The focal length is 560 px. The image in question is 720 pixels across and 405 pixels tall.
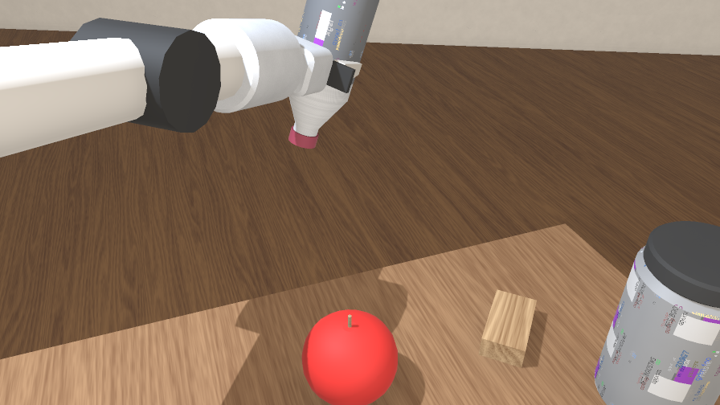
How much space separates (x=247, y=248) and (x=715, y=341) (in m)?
1.545

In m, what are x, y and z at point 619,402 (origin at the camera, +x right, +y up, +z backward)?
(0.185, -0.142, -0.400)

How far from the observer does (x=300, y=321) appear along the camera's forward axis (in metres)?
0.490

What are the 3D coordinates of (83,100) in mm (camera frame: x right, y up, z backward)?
(-131, 48, -264)

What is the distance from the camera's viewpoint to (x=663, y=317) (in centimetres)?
34.8

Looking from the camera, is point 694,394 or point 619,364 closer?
point 694,394

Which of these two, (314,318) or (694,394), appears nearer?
(694,394)

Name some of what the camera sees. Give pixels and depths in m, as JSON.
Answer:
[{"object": "bottle", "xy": [345, 43], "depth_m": 0.527}, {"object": "block", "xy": [508, 328], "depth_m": 0.458}]

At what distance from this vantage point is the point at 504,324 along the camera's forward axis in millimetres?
461

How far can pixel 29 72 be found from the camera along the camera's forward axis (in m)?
0.240

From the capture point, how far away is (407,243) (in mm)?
1801

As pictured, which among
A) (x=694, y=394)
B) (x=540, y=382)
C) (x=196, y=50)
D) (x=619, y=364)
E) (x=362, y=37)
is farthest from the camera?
(x=362, y=37)

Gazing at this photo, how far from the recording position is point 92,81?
0.886ft

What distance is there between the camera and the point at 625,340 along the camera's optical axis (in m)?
0.382

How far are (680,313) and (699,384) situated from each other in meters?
0.060

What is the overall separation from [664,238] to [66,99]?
13.95 inches

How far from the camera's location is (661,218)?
6.294ft

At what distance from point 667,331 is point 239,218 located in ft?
5.492
